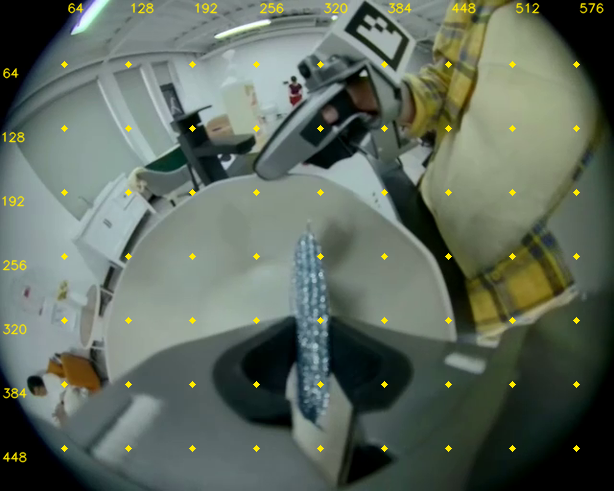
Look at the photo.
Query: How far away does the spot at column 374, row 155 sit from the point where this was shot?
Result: around 12.8 cm
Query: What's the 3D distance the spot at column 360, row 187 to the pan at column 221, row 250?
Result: around 32.1 cm
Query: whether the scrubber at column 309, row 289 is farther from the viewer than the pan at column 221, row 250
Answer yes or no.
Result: no
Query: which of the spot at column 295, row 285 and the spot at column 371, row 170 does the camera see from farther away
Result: the spot at column 371, row 170
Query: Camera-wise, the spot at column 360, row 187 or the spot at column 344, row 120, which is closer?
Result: the spot at column 344, row 120
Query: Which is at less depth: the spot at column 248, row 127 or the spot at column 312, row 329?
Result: the spot at column 312, row 329
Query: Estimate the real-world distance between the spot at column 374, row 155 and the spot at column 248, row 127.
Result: around 38.6 cm
